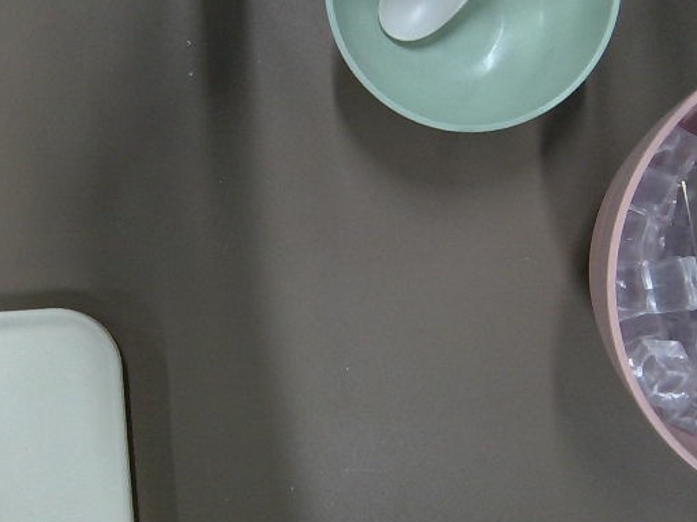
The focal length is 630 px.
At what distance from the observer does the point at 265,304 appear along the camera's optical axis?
1.150ft

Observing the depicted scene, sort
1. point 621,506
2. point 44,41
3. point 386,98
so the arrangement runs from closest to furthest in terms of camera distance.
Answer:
point 386,98 < point 44,41 < point 621,506

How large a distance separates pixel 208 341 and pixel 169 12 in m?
0.181

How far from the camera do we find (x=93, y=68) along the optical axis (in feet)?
1.111

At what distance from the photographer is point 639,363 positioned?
0.285m

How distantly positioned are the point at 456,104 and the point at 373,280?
0.104m

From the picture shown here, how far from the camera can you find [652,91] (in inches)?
13.39

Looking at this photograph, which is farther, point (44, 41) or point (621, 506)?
point (621, 506)

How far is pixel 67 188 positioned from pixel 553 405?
29.4 centimetres

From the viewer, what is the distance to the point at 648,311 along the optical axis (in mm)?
296

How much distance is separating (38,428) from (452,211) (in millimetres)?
261

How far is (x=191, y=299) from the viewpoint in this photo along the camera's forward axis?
1.148ft

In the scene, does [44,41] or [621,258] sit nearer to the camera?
[621,258]

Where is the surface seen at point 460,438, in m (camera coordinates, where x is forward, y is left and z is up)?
(0.357, -0.062, -0.099)

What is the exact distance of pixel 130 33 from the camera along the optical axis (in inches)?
13.28

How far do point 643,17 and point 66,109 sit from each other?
1.042 feet

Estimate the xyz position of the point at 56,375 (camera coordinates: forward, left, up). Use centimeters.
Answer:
(35.2, 16.3, -6.4)

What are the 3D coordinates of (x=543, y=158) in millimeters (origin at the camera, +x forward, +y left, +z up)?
(344, -106, 56)

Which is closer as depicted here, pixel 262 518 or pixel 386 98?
pixel 386 98

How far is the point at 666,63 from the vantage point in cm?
33.9

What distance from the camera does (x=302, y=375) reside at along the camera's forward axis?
35.4 cm

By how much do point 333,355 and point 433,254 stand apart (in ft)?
0.258

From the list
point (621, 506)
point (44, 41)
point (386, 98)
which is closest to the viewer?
point (386, 98)
